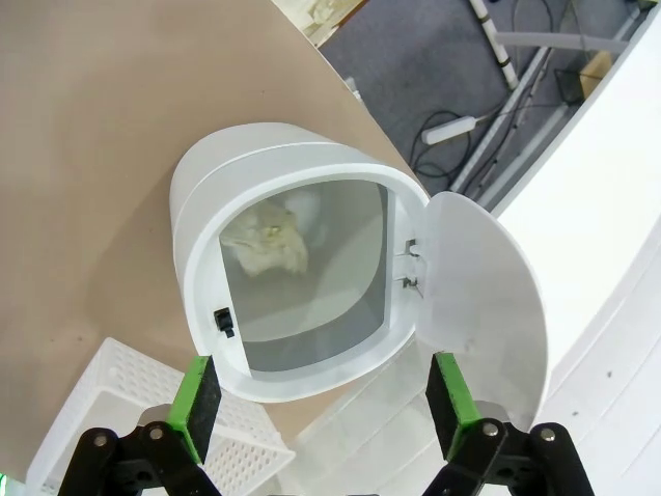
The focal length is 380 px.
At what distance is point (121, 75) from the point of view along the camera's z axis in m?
0.20

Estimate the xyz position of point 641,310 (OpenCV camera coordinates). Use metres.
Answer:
(1.136, 0.219, 1.021)

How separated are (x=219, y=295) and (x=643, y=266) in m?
1.56

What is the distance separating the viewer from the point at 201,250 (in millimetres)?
140

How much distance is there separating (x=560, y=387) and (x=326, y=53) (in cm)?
137.7

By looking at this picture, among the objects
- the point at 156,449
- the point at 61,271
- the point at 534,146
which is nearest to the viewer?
the point at 156,449

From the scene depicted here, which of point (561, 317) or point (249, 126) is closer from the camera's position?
point (249, 126)

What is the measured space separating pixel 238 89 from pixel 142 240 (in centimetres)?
13.1

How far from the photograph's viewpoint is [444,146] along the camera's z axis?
4.771 ft

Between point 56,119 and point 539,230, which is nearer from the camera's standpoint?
point 56,119

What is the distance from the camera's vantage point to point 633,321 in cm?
102.7

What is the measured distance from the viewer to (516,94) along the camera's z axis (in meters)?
1.47

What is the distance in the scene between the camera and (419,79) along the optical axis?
1273 mm

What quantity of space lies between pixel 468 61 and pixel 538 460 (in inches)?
61.88

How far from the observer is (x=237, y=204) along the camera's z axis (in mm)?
140

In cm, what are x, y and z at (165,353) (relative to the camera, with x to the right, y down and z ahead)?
(-15.0, 9.5, 31.0)

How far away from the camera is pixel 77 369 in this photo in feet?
0.91
